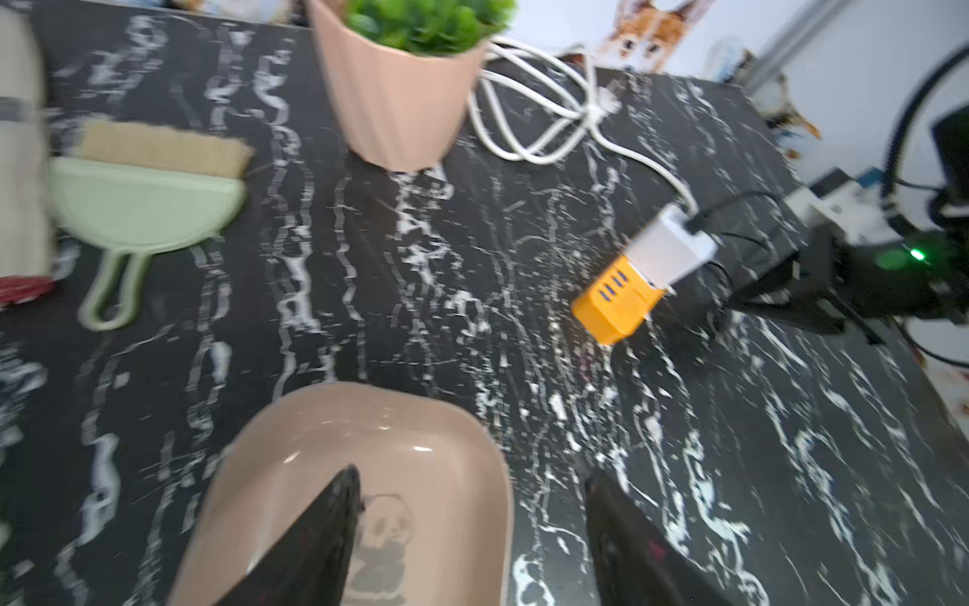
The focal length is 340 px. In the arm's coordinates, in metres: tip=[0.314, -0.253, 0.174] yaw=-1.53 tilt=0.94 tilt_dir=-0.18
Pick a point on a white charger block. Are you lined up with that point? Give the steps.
White charger block: at (667, 251)
Spot straight below the gripper: (409, 476)
Gap right in the image ≈ 0.200 m
Gap up in the image ≈ 0.162 m
Image right, in the arm's axes = (cos(yaw), sin(yaw)) = (cos(-1.53), sin(-1.53)) = (0.041, -0.999)
Image up, in the arm's axes = (-sin(yaw), cos(yaw)) = (0.999, 0.041)
Move = gap right × image right + gap up × image up = 0.200 × (0.041, -0.999) + 0.162 × (0.999, 0.041) = (0.170, -0.193) m
New position = tip + move = (0.314, -0.253) + (0.170, -0.193) = (0.484, -0.446) m
Distance to move = √(0.170² + (-0.193)²) = 0.257 m
Lined up (within 0.02 m)? 0.257 ≥ 0.02, so no
